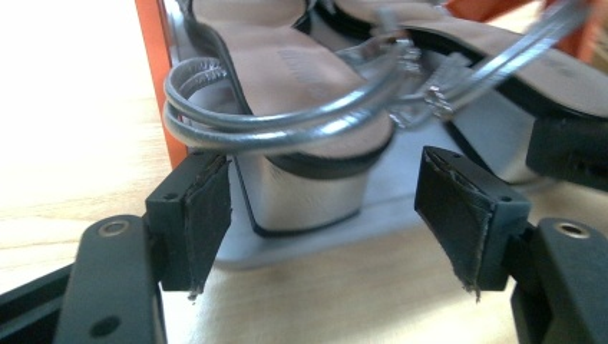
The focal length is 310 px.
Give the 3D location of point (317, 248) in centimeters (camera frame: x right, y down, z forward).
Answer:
(0.7, 3.5, 14.0)

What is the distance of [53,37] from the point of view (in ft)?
0.625

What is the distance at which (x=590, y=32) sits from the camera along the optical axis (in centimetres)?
18.0

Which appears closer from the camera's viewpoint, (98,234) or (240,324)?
(98,234)

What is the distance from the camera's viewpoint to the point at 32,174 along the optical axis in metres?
0.141

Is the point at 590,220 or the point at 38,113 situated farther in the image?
the point at 590,220

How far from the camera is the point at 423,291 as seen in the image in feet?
0.461

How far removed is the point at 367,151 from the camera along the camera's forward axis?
0.099 metres

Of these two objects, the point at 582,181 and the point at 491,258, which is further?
the point at 582,181

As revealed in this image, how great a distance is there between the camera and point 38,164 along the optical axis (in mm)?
144

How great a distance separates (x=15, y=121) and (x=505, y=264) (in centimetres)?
21.3

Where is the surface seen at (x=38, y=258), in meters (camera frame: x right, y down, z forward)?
(-0.105, 0.035, 0.122)

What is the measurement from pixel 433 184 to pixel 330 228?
59mm

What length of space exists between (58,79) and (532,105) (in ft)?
0.797

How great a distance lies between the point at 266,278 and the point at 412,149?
0.105m

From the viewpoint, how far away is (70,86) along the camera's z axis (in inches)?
6.77

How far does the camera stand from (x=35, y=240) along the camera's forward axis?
0.413 ft
